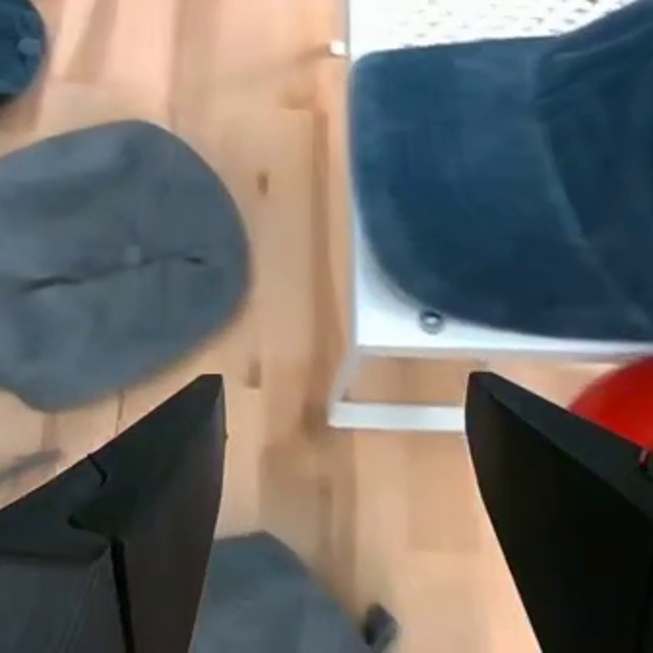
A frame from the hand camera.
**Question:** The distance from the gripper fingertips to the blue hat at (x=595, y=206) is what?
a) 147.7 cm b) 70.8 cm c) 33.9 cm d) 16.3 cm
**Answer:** d

